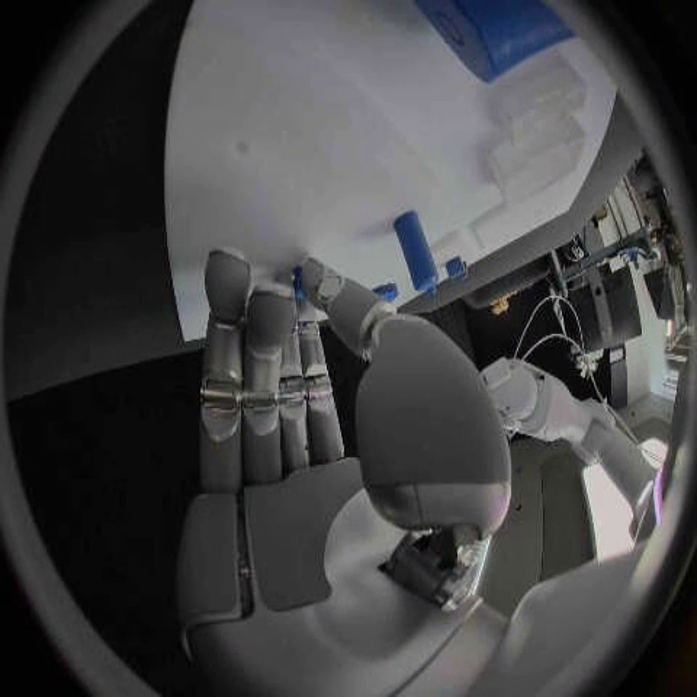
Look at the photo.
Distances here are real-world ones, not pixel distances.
The straight-line distance between the spot at (490, 192) and the spot at (468, 211) is 2.5 centimetres.
The 3D distance between the spot at (376, 180) and the spot at (279, 215) comes to 5.3 centimetres.
In camera coordinates, the spot at (468, 211) has a depth of 13.6 centimetres.
Measured from the camera, the spot at (498, 266) sits behind the spot at (405, 283) by 9.4 centimetres.
The actual distance between the spot at (405, 283) and the spot at (498, 266) is close to 31.5 centimetres.
Along the camera's viewing axis, the spot at (279, 215) is 8.6 centimetres out.
